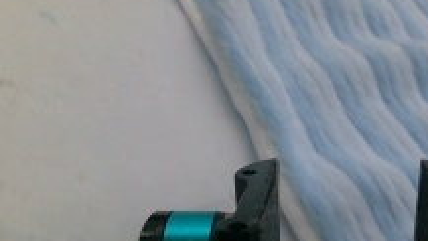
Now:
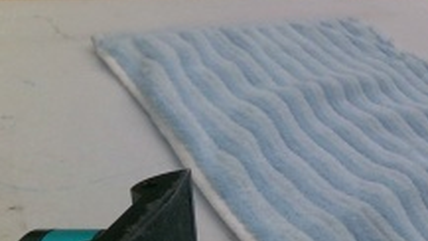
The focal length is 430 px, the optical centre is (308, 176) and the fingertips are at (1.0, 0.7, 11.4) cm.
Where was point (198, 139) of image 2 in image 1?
[286, 126]
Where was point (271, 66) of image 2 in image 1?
[402, 3]
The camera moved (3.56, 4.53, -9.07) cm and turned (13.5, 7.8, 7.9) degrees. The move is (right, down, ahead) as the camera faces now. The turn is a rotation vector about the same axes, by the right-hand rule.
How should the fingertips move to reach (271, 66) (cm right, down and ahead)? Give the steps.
Match in image 1: (402, 3)
Lens distortion: small
Corrected for the turn = (402, 3) rotated by (-13.5, -7.8, -7.9) degrees = (322, 108)
Disparity in x = 322 − 271 = 51 px
Pixels from centre = 322 − 308 = 14 px
Depth = (focal length × move right − pixels from centre × move ahead) ÷ disparity = (430 × 3.56 − 14 × (-9.07)) ÷ 51 = (1530.8 − (-126.98)) ÷ 51 = 1657.78 ÷ 51 = 32.5 cm
Right of the camera = (x − centre x) × depth ÷ focal length = (271 − 308) × 32.5 ÷ 430 = -2.8 cm
Down from the camera = (y − centre y) × depth ÷ focal length = (66 − 176) × 32.5 ÷ 430 = -8.3 cm
Offset = (right, down, depth) − fingertips = (-2.8, -8.3, 32.5) − (1.0, 0.7, 11.4) = (-3.8, -9.0, 21.1) cm
Between the fingers? no
